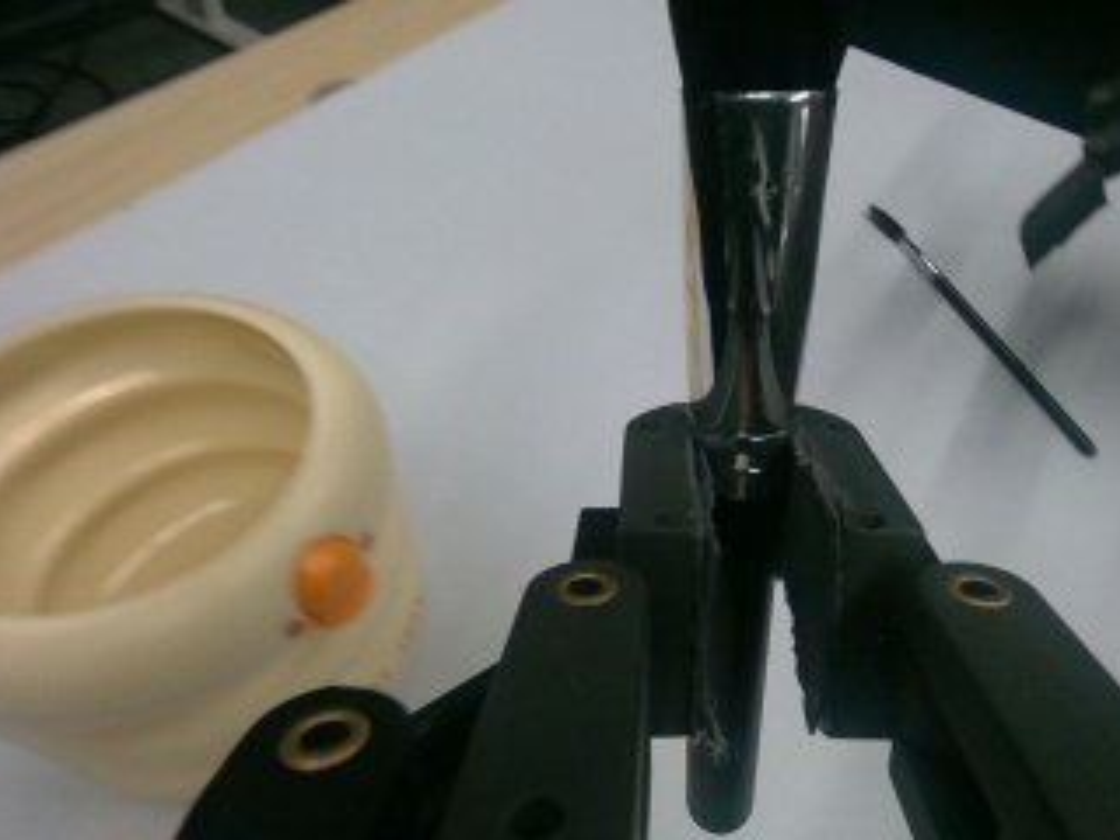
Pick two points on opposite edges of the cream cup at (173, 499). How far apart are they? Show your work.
Physical span ≈ 12.3 cm
Endpoints: (173, 299), (173, 796)
Apparent span = 796 - 299 = 497 px
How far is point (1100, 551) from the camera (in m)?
0.302
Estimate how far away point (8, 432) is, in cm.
18.1
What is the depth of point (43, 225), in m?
0.350
